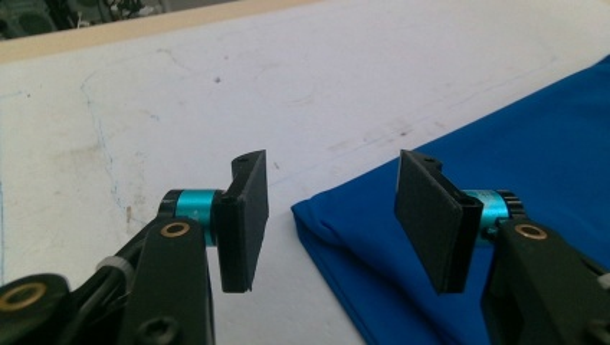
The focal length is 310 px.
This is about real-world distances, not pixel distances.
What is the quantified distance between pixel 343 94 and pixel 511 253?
0.20 meters

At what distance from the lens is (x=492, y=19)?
1.177ft

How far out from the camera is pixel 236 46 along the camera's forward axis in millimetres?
285

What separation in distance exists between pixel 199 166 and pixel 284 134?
0.06 metres

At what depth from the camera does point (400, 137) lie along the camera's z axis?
8.76 inches

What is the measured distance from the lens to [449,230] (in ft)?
0.26

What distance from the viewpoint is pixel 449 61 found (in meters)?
0.29

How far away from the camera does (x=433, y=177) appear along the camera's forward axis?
3.52 inches

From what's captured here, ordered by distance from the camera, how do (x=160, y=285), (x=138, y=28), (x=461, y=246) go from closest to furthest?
(x=160, y=285), (x=461, y=246), (x=138, y=28)

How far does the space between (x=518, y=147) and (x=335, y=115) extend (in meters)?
0.13

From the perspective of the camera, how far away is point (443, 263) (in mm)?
81

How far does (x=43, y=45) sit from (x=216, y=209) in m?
0.30

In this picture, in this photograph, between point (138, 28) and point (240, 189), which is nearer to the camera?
point (240, 189)

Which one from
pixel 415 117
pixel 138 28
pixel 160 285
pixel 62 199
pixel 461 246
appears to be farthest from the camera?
pixel 138 28

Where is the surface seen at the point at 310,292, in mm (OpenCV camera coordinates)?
(2, 58, 150)

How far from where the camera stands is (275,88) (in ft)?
0.81

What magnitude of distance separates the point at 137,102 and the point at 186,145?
6.1 cm

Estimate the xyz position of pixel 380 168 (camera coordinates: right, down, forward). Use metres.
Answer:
(0.048, -0.002, 0.198)

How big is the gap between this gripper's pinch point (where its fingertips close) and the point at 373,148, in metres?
0.11

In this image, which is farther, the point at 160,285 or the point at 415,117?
the point at 415,117

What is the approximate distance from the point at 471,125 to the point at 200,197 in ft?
0.70

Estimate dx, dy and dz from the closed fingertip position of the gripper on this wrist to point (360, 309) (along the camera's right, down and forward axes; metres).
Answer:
(0.016, 0.062, 0.033)

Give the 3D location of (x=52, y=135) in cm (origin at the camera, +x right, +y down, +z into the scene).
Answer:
(-16.5, -2.4, 20.2)

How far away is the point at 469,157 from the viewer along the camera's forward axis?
0.667 ft

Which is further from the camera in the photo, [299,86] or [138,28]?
[138,28]

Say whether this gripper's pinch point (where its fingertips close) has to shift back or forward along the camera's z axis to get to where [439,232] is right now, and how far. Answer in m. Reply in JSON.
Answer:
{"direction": "back", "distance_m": 0.028}

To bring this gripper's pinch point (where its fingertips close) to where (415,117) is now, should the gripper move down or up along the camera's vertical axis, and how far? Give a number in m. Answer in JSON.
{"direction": "up", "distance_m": 0.044}
